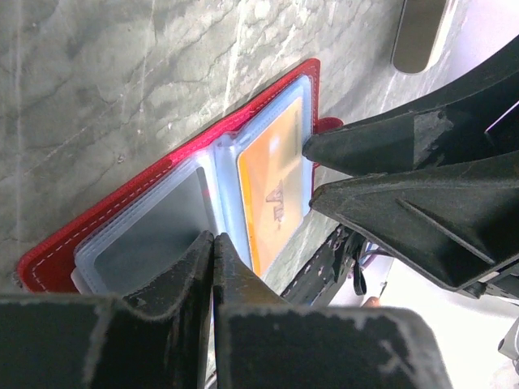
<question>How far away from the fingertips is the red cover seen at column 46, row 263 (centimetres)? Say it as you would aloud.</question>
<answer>seven centimetres</answer>
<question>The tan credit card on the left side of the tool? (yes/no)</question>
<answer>no</answer>
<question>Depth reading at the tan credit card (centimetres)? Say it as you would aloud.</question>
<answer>sixteen centimetres</answer>
